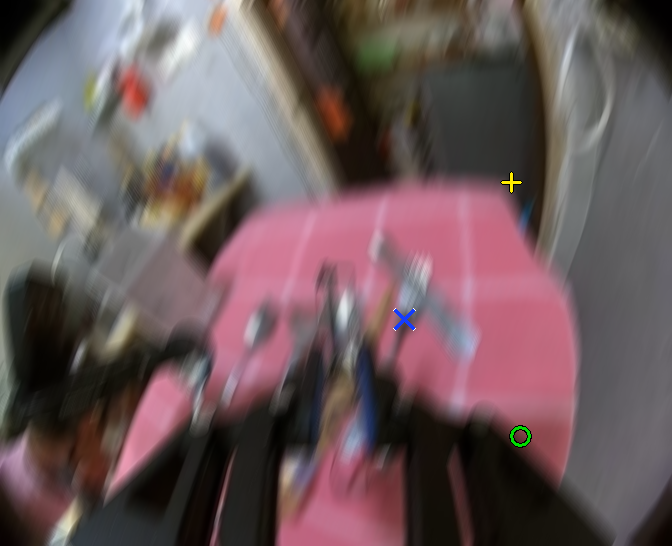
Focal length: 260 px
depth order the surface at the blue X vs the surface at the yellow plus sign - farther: the surface at the yellow plus sign
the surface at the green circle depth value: 11.3 cm
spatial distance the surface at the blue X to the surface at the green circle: 14.0 cm
